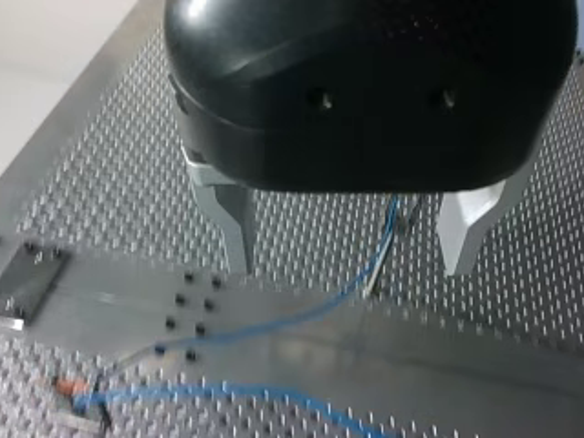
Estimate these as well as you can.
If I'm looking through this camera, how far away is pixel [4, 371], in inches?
I'd estimate 20.0in.
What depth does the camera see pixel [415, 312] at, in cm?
It's about 59.3cm away.
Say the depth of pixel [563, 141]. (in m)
The depth is 0.825m.
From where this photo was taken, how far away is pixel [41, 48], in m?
Estimated at 1.838m.
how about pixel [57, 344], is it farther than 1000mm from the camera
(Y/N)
N
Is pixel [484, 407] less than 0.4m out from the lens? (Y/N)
N
